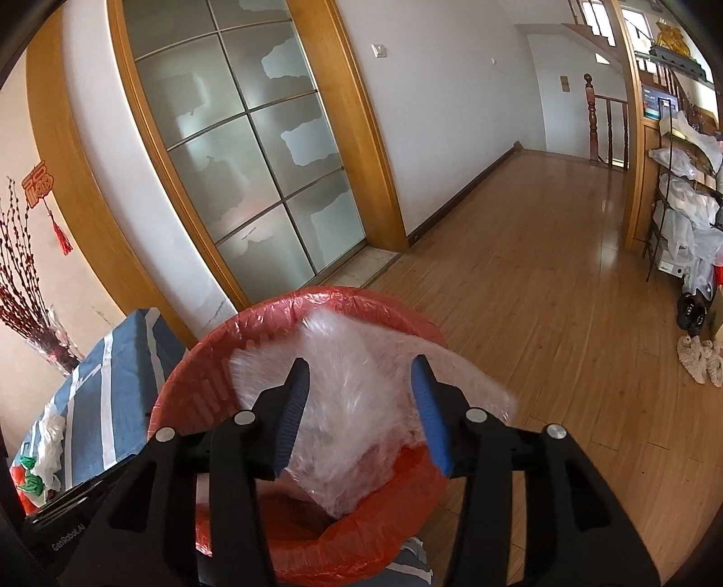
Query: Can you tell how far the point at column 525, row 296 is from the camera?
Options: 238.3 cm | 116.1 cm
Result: 116.1 cm
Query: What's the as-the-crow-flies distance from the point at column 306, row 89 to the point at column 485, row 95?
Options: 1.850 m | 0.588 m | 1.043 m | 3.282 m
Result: 1.850 m
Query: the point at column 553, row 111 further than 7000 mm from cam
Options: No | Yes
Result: No
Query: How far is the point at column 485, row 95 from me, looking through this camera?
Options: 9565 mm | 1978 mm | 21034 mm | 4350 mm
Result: 1978 mm
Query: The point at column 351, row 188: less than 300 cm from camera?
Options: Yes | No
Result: Yes
